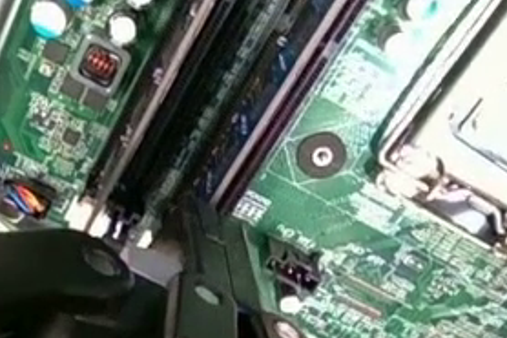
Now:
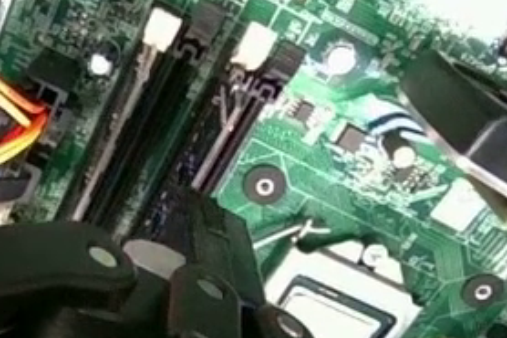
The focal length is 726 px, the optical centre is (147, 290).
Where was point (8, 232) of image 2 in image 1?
on the gripper
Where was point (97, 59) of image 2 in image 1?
out of view
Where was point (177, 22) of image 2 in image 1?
out of view
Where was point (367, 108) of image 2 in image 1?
out of view
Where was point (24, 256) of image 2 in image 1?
on the gripper
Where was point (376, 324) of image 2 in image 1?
out of view
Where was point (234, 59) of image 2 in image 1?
out of view
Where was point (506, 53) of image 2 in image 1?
out of view
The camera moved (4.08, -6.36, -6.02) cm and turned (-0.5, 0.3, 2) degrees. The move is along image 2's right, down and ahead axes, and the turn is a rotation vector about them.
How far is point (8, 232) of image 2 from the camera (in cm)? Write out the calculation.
In image 1: it moves with the camera, so can't triangulate
Estimated depth ≈ 10.7 cm
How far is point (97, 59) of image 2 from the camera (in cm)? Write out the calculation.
In image 1: out of view, so can't triangulate
Estimated depth ≈ 17.3 cm
